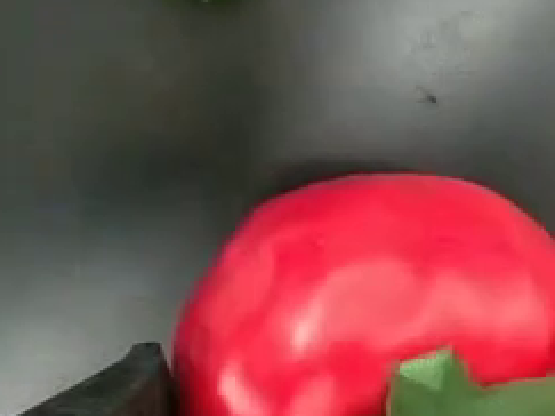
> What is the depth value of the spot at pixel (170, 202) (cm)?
14.7 cm
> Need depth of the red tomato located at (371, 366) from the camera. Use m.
0.092 m
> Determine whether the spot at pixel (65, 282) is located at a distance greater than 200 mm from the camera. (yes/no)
no
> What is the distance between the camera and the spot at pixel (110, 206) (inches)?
5.8 in
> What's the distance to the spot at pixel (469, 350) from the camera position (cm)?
9.3 cm
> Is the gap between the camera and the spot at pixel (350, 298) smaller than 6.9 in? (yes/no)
yes
